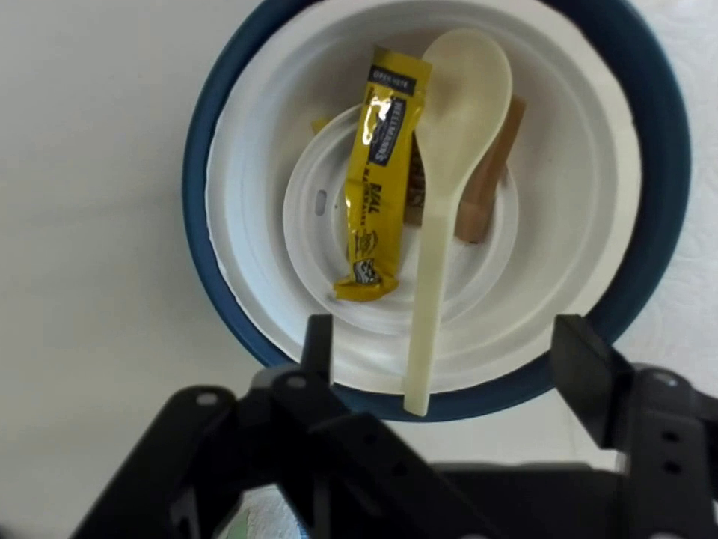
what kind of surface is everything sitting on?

plain whitish surface

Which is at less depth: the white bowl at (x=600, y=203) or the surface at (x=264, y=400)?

surface at (x=264, y=400)

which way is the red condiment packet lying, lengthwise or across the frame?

The condiment packet is yellow, not red, and it lies roughly lengthwise, top to bottom in the frame.

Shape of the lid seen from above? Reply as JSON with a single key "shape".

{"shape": "round"}

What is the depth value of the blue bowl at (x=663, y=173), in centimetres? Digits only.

19.1

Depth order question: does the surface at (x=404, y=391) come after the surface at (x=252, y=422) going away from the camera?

Yes

